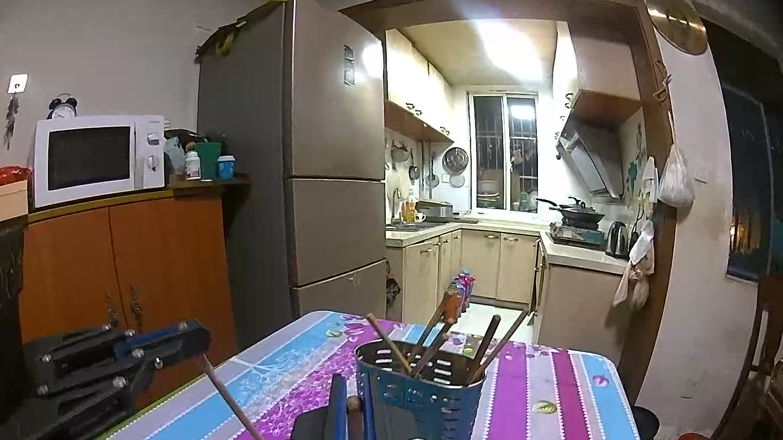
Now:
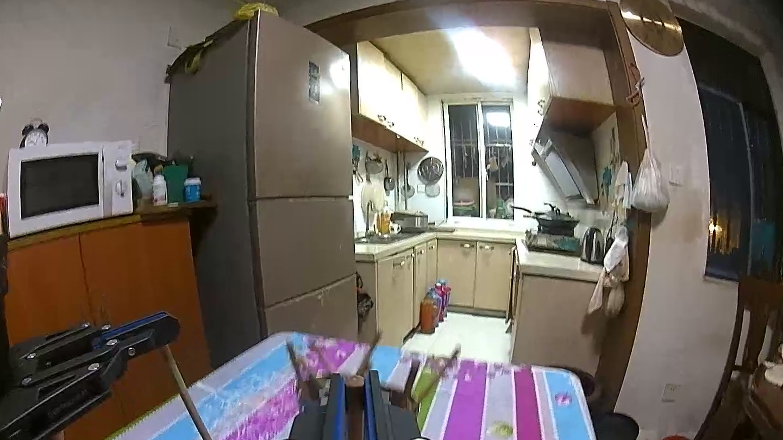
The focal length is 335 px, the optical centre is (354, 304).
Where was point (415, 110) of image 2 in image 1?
[442, 99]
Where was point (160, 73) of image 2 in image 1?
[189, 54]
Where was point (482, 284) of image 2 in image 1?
[505, 276]
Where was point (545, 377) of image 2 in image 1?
[582, 360]
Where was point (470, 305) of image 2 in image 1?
[492, 296]
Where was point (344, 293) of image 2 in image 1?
[375, 276]
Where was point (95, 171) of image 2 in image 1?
[127, 145]
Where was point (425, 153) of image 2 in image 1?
[450, 143]
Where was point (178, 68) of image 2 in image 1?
[209, 49]
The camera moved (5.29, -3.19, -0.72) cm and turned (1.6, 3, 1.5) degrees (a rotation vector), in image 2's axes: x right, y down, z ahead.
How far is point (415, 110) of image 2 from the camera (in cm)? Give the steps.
Match in image 1: (442, 99)
Lens distortion: too large to triangulate
Estimated depth ≈ 281.0 cm
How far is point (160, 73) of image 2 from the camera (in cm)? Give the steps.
Match in image 1: (189, 54)
Lens distortion: too large to triangulate
Estimated depth ≈ 103.3 cm
